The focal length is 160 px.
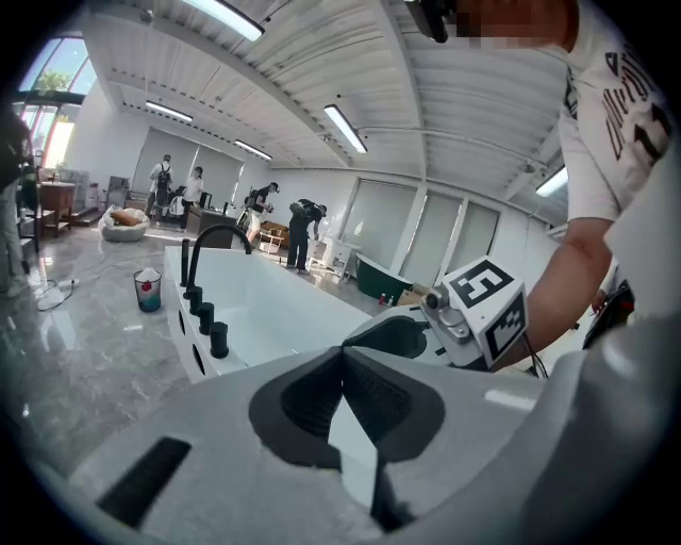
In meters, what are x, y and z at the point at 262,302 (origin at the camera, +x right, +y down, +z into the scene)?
(-0.622, 0.268, 1.191)

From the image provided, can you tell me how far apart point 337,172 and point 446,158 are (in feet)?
9.081

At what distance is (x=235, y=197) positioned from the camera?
4438 millimetres

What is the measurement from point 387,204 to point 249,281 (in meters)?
3.553

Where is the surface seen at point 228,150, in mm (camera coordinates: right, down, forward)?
(-3545, -3757, 3766)

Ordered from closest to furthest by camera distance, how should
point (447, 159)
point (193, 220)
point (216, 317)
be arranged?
point (216, 317) < point (193, 220) < point (447, 159)

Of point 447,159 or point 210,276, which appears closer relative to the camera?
point 210,276

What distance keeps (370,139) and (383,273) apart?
264.7 cm

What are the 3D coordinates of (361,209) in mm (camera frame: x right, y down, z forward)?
(543, -1571, 4027)

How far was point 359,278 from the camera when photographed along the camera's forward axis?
3264 millimetres

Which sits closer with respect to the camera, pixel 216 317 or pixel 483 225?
pixel 216 317

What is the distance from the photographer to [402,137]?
7.333 feet

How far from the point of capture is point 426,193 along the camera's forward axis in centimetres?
318.9

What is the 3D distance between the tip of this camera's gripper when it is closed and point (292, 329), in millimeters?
1076

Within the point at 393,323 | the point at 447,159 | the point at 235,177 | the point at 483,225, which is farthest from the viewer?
the point at 235,177

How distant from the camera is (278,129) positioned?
2897mm

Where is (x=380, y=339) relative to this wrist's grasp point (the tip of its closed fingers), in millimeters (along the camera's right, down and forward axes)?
(37, 25, 59)

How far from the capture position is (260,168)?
16.505 ft

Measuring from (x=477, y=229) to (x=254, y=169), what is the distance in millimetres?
7146

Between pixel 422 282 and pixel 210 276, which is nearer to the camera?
pixel 210 276

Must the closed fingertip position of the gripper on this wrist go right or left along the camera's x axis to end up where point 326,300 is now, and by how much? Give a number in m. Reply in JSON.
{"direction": "left", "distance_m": 0.099}

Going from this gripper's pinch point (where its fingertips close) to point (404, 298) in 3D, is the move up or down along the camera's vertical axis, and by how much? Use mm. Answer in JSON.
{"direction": "down", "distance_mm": 406}

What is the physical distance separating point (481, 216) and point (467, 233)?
0.513 meters

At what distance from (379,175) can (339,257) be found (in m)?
2.310

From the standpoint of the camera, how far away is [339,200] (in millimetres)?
4117

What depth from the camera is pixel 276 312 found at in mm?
1129

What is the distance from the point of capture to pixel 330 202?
424.2 cm
